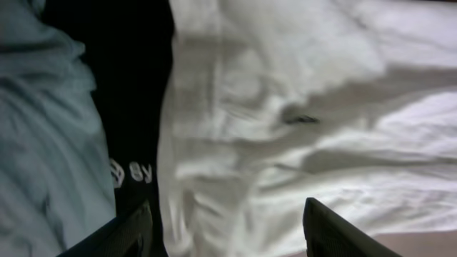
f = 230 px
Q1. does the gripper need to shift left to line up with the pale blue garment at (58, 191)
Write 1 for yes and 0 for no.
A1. 1

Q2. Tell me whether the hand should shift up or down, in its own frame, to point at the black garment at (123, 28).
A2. In the gripper frame, pointing straight at the black garment at (123, 28) requires the gripper to move up.

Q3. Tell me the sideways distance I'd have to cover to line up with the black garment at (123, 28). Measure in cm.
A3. Roughly 5.8 cm to the left for the black garment at (123, 28).

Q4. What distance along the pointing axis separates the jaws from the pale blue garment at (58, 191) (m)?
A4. About 0.038 m along the axis.

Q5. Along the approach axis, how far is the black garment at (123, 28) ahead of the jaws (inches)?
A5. Still 2.6 in.

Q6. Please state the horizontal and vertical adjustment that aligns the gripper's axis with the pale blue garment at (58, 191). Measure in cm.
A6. The alignment correction needed for the pale blue garment at (58, 191) in the end effector's frame is 10.4 cm to the left and 2.4 cm down.

